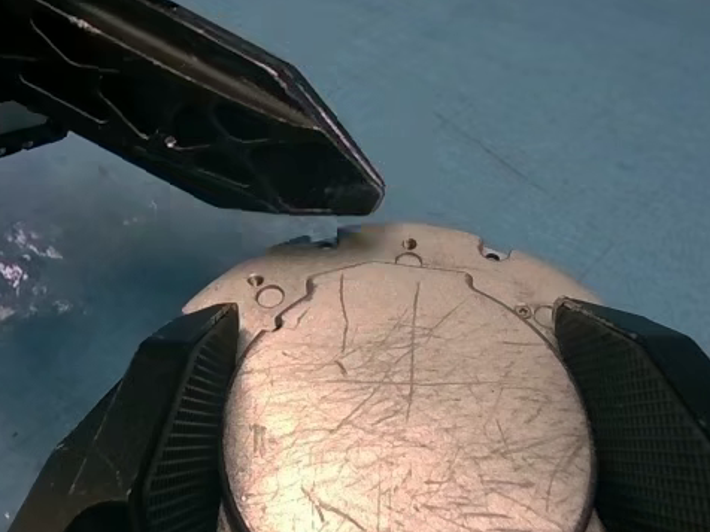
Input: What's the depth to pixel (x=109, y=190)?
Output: Approx. 19.4 centimetres
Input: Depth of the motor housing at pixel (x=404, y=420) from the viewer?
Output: Approx. 8.9 centimetres
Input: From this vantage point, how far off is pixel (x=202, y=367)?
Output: Approx. 8.3 centimetres
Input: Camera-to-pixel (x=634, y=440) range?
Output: Approx. 7.9 centimetres
